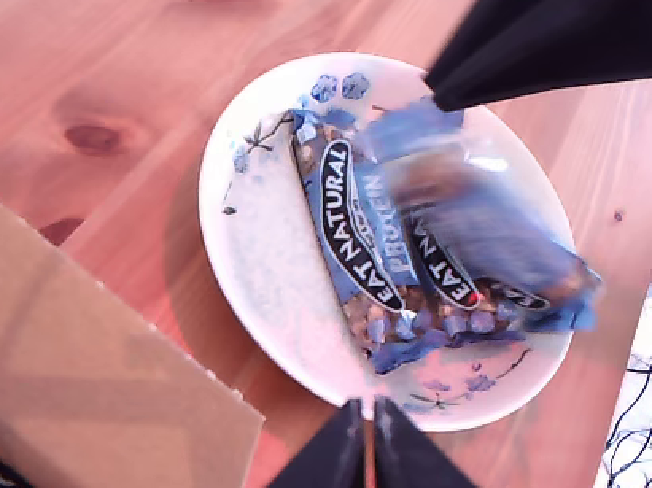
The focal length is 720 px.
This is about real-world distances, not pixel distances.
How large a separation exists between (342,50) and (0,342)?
28.8cm

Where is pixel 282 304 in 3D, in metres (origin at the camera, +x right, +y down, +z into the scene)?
(-0.019, 0.027, 0.316)

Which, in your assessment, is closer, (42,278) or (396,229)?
(42,278)

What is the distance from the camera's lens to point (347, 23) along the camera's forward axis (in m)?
0.428

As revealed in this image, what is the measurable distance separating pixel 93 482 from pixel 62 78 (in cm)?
22.1

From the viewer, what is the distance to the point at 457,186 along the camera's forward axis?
35.4 centimetres

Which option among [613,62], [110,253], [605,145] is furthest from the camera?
[605,145]

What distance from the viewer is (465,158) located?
1.218 feet

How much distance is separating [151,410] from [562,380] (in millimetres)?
257

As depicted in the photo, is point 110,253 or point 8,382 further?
point 110,253

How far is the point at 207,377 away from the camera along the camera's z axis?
17.2cm

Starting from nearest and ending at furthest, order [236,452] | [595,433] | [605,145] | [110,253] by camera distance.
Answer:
1. [236,452]
2. [110,253]
3. [595,433]
4. [605,145]

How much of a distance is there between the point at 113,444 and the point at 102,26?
0.249 m

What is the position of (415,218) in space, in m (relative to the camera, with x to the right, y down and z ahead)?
(0.044, -0.012, 0.349)

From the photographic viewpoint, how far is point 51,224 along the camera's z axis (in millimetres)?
306

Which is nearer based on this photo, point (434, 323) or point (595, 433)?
point (434, 323)

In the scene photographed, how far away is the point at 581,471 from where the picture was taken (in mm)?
349

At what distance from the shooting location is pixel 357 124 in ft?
1.221

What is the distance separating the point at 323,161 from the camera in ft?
1.110

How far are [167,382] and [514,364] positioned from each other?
8.11 inches

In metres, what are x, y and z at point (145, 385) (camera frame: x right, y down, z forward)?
(-0.044, 0.034, 0.175)

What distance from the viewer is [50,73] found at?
339 millimetres

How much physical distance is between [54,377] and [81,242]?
13.9cm
